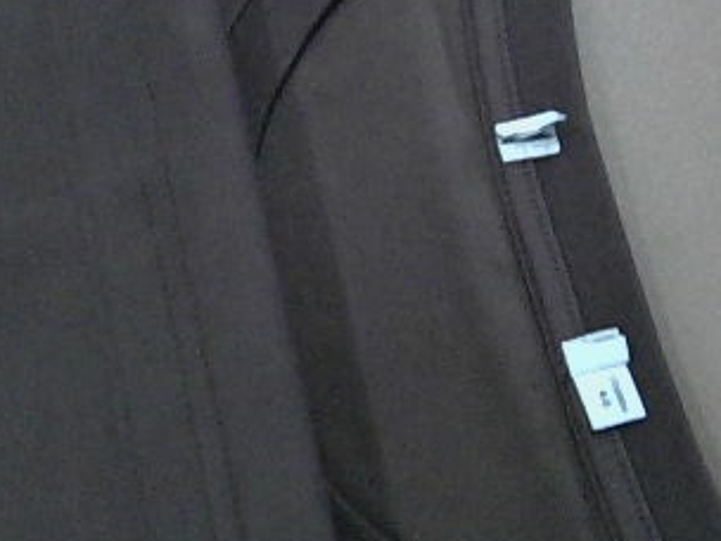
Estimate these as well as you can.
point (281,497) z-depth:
23.2 cm
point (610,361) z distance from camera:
22.9 cm
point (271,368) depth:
23.7 cm
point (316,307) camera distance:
23.8 cm
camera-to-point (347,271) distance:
23.8 cm
